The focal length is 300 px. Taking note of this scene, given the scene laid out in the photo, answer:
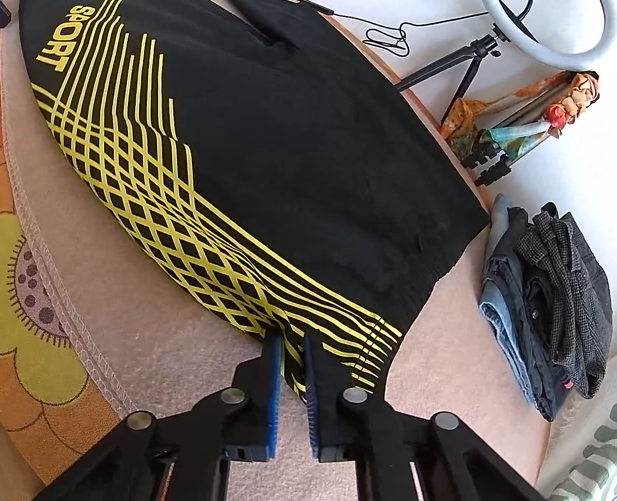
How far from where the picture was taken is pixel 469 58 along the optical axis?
355 mm

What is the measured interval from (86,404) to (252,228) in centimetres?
10.2

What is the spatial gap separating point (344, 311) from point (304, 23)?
383mm

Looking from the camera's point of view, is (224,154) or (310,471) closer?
(310,471)

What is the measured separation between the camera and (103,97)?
4.58 inches

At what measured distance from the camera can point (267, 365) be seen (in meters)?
0.091

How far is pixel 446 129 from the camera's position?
0.433 meters

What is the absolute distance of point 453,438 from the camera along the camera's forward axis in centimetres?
5.7

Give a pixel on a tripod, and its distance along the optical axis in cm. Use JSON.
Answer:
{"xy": [478, 49], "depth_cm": 34.0}

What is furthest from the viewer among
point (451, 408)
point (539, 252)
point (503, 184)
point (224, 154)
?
point (503, 184)

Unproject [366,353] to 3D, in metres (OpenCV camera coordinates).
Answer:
(0.029, 0.050, 0.141)

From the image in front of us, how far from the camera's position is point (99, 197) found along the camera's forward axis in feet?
0.323

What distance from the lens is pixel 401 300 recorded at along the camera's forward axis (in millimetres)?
170

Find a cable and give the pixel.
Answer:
(389, 37)

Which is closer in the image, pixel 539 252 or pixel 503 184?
pixel 539 252

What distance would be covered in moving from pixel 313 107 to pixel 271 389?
7.37 inches

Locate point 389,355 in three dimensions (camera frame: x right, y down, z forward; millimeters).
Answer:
(44, 55, 150)

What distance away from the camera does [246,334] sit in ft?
0.385

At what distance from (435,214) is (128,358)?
0.760 feet
